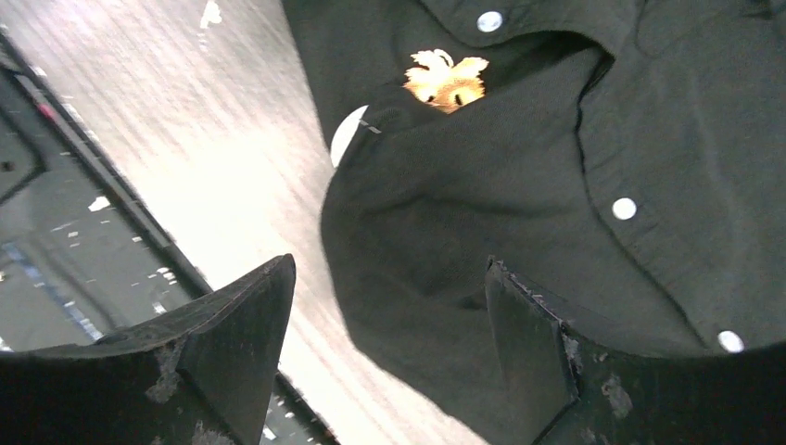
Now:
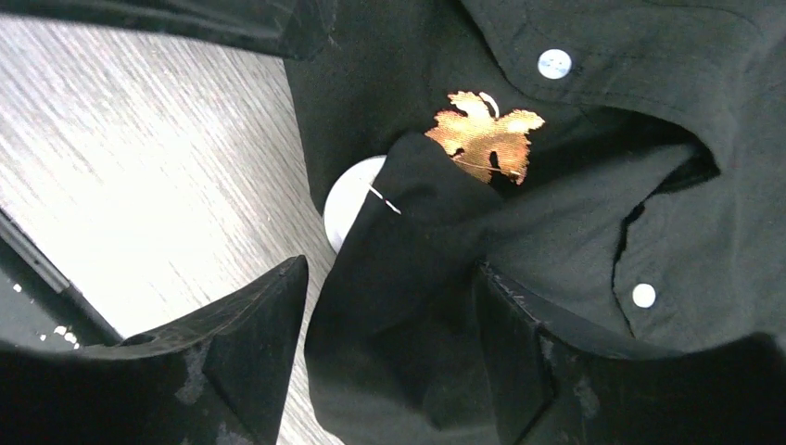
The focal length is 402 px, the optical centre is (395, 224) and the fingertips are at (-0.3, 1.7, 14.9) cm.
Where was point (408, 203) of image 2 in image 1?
[386, 124]
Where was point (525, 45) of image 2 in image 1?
[464, 13]
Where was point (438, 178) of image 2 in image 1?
[409, 106]
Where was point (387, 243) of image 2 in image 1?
[370, 152]
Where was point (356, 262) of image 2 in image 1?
[350, 168]
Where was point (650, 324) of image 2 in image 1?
[635, 232]
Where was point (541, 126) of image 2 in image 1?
[487, 66]
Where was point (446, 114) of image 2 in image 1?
[413, 70]
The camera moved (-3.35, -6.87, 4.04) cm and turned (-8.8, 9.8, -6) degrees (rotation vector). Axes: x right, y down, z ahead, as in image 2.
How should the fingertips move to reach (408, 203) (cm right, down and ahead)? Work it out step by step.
In image 1: (386, 124)
Lens distortion: small
With the camera's turn undone = (386, 124) rotated by (8.8, -9.8, 6) degrees = (329, 49)
Shift in y = 49 − 203 = -154 px
Pixels from centre = 49 − 224 = -175 px
Depth = (focal length × move down − pixels from centre × move ahead) ÷ shift = (402 × (-6.87) − (-175) × 4.04) ÷ (-154) = (-2761.74 − (-707)) ÷ (-154) = -2054.74 ÷ (-154) = 13.3 cm
Right of the camera = (x − centre x) × depth ÷ focal length = (408 − 395) × 13.3 ÷ 402 = 0.4 cm
Down from the camera = (y − centre y) × depth ÷ focal length = (203 − 224) × 13.3 ÷ 402 = -0.7 cm
Offset = (right, down, depth) − fingertips = (0.4, -0.7, 13.3) − (-0.3, 1.7, 14.9) = (0.7, -2.4, -1.6) cm
Would the fingertips close on that exact spot? no
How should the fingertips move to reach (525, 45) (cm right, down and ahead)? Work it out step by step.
In image 1: (464, 13)
Lens distortion: small
With the camera's turn undone = (464, 13) rotated by (8.8, -9.8, 6) degrees = (425, -62)
Shift in y = -62 − 45 = -107 px
Pixels from centre = -62 − 224 = -286 px
Depth = (focal length × move down − pixels from centre × move ahead) ÷ shift = (402 × (-6.87) − (-286) × 4.04) ÷ (-107) = (-2761.74 − (-1155.44)) ÷ (-107) = -1606.3 ÷ (-107) = 15.0 cm
Right of the camera = (x − centre x) × depth ÷ focal length = (525 − 395) × 15.0 ÷ 402 = 4.9 cm
Down from the camera = (y − centre y) × depth ÷ focal length = (45 − 224) × 15.0 ÷ 402 = -6.7 cm
Offset = (right, down, depth) − fingertips = (4.9, -6.7, 15.0) − (-0.3, 1.7, 14.9) = (5.2, -8.4, 0.1) cm
Would the fingertips close on that exact spot? no
